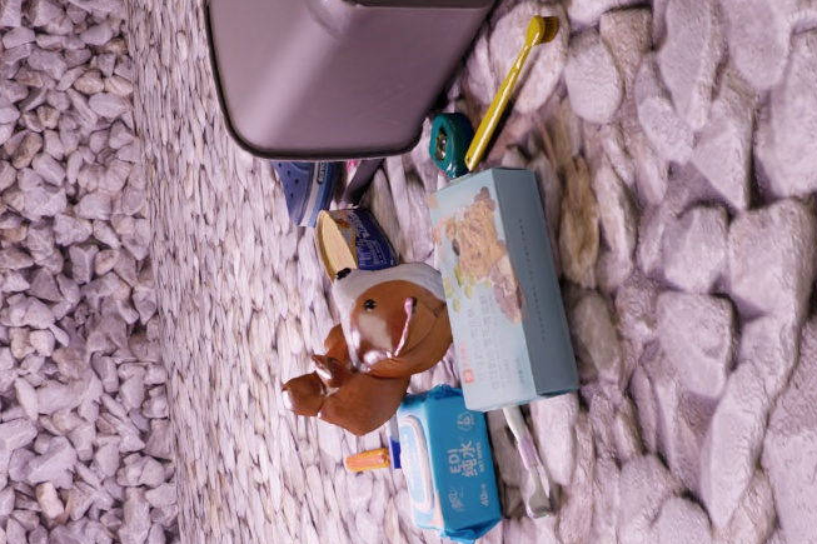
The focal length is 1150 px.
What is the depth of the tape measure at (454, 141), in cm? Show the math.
Edges: (455, 112), (448, 179)
Real size parallel to the image plane ≈ 5.8 cm
Size in the image = √((455 − 448)² + (179 − 112)²) = 67 px
Depth = focal length × real size / size in the image = 1150 × 5.8 / 67 = 99.6 cm
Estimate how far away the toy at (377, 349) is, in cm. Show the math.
Edges: (424, 263), (344, 430)
Real size parallel to the image plane ≈ 16.1 cm
Size in the image = √((424 − 344)² + (430 − 263)²) = 185 px
Depth = focal length × real size / size in the image = 1150 × 16.1 / 185 = 100.1 cm
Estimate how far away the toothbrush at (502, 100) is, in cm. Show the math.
Edges: (549, 15), (471, 171)
Real size parallel to the image plane ≈ 13.5 cm
Size in the image = √((549 − 471)² + (171 − 15)²) = 174 px
Depth = focal length × real size / size in the image = 1150 × 13.5 / 174 = 89.2 cm
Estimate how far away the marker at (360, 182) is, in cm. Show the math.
Edges: (373, 158), (346, 204)
Real size parallel to the image plane ≈ 5.6 cm
Size in the image = √((373 − 346)² + (204 − 158)²) = 53 px
Depth = focal length × real size / size in the image = 1150 × 5.6 / 53 = 121.5 cm
